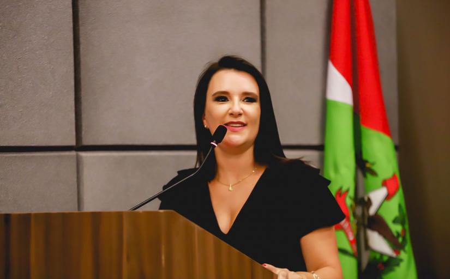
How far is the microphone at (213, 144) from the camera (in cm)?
448.7
